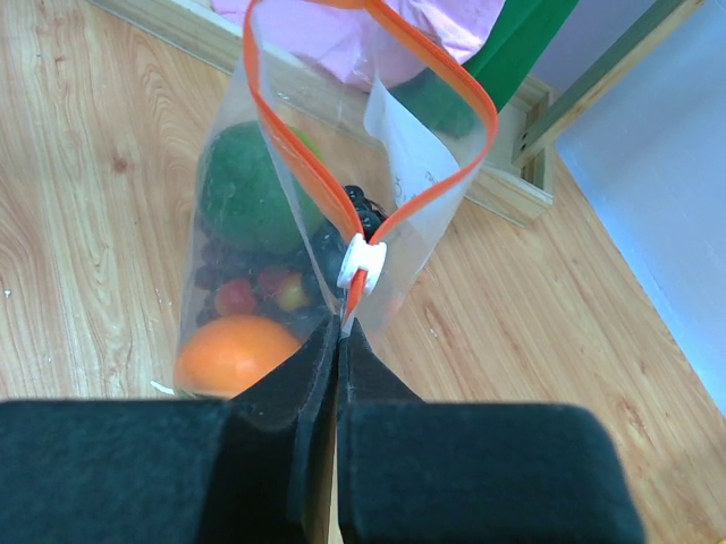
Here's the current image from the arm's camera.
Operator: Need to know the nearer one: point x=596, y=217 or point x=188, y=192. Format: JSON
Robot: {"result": "point x=188, y=192"}
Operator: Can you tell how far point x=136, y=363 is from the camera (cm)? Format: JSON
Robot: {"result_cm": 32.7}
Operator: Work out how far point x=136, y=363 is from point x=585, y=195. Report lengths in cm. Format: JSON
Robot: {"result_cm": 61.4}
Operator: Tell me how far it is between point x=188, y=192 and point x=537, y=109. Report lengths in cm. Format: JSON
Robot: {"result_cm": 50.3}
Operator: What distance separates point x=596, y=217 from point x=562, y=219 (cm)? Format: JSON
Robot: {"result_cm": 7.2}
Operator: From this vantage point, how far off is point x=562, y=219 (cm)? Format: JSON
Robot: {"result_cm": 59.1}
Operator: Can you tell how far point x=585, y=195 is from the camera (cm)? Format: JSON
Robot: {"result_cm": 64.1}
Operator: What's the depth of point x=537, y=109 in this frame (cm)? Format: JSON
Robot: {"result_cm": 63.8}
